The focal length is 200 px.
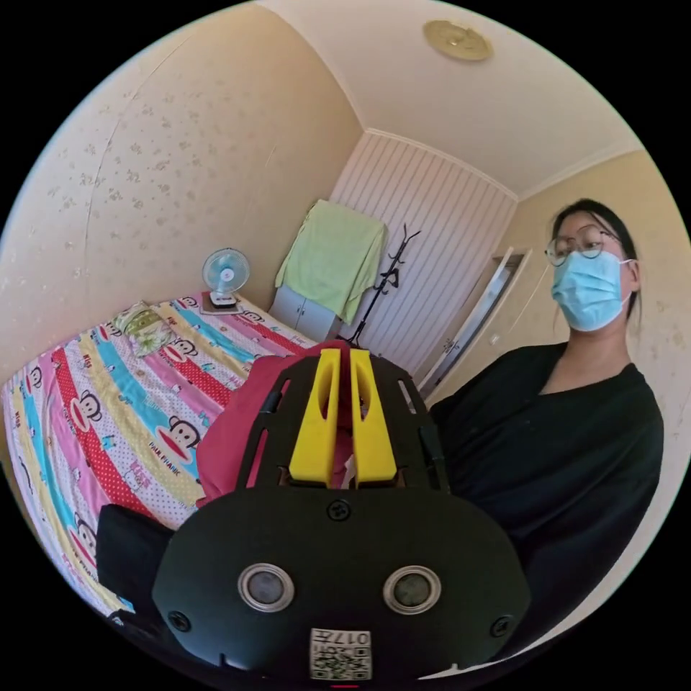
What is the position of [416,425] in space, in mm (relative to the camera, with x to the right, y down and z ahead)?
(27, 29, 77)

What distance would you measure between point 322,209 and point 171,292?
1685 mm

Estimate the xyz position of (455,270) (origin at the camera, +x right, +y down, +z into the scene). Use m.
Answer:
(1.194, -0.931, 2.002)

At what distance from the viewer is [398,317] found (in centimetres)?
232.6

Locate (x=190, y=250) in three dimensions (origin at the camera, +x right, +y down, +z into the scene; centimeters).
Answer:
(-104.8, -67.1, 98.6)

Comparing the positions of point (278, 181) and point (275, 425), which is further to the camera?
point (278, 181)

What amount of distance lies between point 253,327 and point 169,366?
0.620 metres

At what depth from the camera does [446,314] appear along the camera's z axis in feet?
7.184

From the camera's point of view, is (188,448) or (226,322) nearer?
(188,448)

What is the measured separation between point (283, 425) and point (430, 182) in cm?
274.0

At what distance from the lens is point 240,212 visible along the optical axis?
1.173 meters

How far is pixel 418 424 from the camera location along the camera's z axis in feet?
0.253

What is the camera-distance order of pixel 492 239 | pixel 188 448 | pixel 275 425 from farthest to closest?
pixel 492 239, pixel 188 448, pixel 275 425

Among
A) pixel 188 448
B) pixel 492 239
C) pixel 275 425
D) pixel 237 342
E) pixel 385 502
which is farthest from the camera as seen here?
pixel 492 239

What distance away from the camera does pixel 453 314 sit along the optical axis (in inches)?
85.39

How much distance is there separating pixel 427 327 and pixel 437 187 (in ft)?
5.513

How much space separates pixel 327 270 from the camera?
200.9 centimetres

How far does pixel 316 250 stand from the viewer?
1976 millimetres

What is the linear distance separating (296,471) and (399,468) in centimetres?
3.5

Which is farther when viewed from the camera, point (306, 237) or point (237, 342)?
point (306, 237)

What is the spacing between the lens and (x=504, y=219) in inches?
64.28

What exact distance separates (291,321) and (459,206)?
234.6 cm

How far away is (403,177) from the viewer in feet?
5.799
